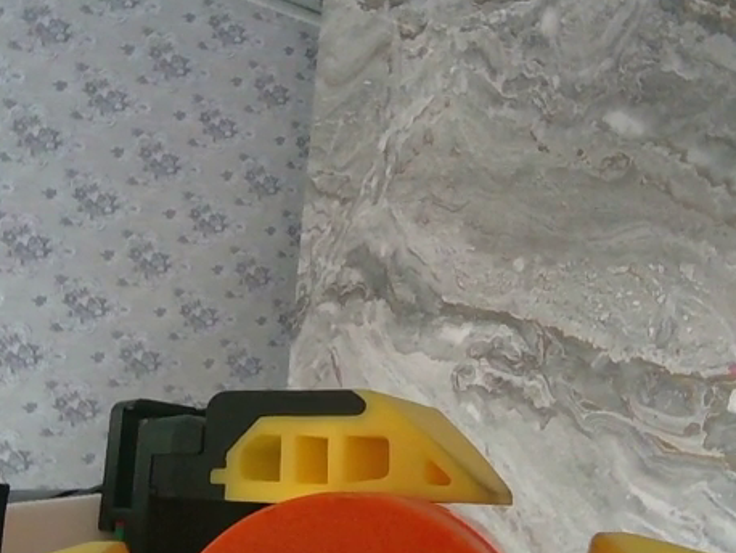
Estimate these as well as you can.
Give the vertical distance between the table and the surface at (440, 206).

Approximately 0.0cm.

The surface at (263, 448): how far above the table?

Approximately 27.0cm.

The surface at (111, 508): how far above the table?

Approximately 29.7cm.

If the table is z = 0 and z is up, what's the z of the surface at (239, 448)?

Approximately 27.6cm.

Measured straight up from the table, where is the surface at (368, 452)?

Approximately 25.2cm.

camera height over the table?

Approximately 33.1cm.

